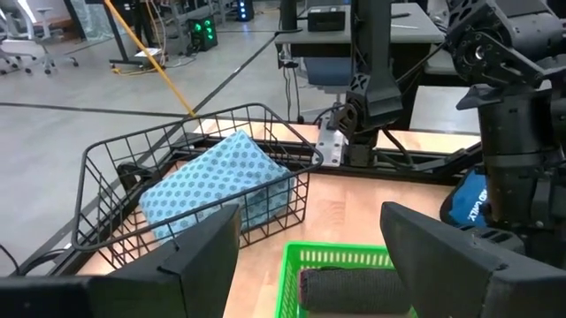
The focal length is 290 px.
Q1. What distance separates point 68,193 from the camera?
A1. I'd say 1972 millimetres.

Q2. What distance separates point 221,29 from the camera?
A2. I'd say 5654 millimetres.

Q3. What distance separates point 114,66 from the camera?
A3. I'd say 4324 millimetres.

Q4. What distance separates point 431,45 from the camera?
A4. I'd say 825 millimetres.

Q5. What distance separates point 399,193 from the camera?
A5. I'd say 487 millimetres.

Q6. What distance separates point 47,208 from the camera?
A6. I'd say 1859 millimetres.

